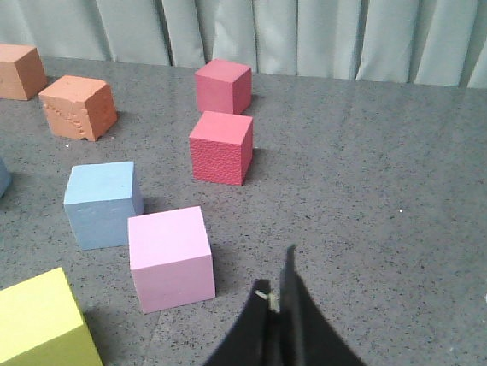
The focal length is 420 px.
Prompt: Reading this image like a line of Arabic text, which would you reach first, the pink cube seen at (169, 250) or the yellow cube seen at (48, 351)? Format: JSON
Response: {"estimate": "the pink cube"}

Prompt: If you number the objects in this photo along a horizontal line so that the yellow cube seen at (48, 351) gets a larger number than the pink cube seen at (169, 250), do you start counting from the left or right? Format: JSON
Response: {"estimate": "right"}

